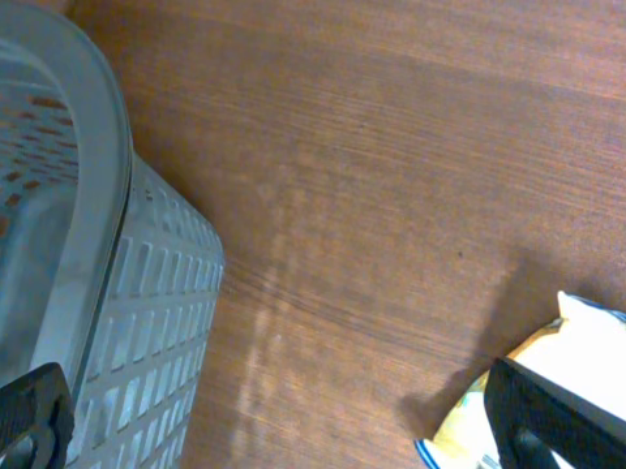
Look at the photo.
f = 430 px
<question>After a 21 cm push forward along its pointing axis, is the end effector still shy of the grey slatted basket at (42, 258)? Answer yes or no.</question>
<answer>Yes</answer>
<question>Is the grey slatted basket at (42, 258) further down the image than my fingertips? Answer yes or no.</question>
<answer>No</answer>
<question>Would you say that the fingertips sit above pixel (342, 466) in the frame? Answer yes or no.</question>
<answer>Yes</answer>
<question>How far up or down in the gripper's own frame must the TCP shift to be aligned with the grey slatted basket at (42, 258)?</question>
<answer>Down by 137 mm</answer>
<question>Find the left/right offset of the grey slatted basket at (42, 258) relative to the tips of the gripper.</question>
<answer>Left by 242 mm</answer>
